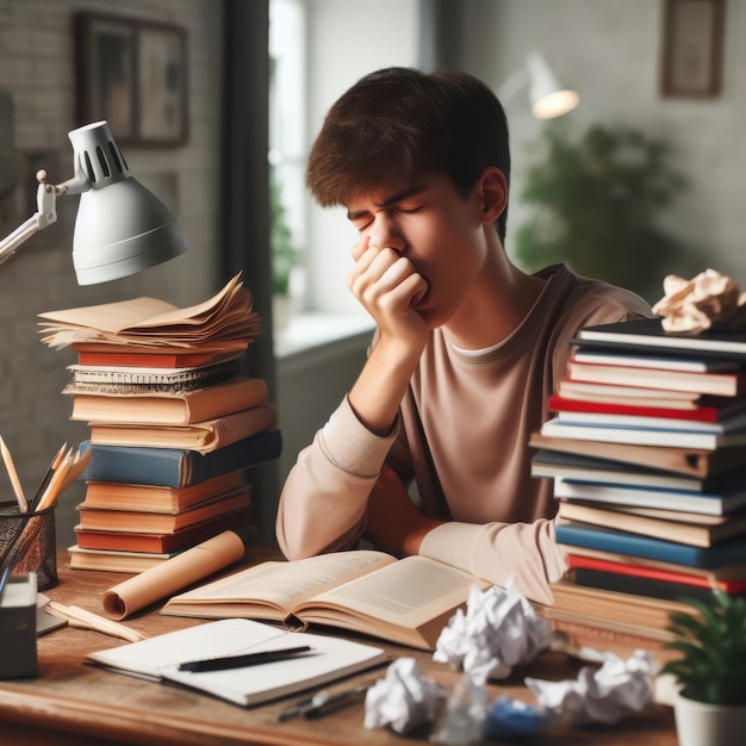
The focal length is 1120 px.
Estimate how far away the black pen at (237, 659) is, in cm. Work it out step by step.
Edge pixels: (178, 669), (311, 651)
Actual span parallel to the image plane ≈ 13.4 cm
Span in the image = √((311 - 178)² + (669 - 651)²) = 134 px
Depth = focal length · actual span / span in the image = 1120 · 13.4 / 134 = 112.0 cm
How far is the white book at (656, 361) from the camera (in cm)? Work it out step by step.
Edge pixels: (572, 354), (737, 370)
Actual span parallel to the image plane ≈ 15.9 cm
Span in the image = √((737 - 572)² + (370 - 354)²) = 166 px
Depth = focal length · actual span / span in the image = 1120 · 15.9 / 166 = 107.3 cm
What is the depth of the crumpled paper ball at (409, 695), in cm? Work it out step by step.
Edge pixels: (365, 695), (446, 695)
Actual span parallel to the image plane ≈ 7.0 cm
Span in the image = 446 - 365 = 81 px
Depth = focal length · actual span / span in the image = 1120 · 7.0 / 81 = 96.8 cm
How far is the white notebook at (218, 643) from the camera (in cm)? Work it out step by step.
Edge pixels: (88, 656), (385, 660)
Actual span parallel to the image plane ≈ 30.1 cm
Span in the image = √((385 - 88)² + (660 - 656)²) = 297 px
Depth = focal length · actual span / span in the image = 1120 · 30.1 / 297 = 113.5 cm
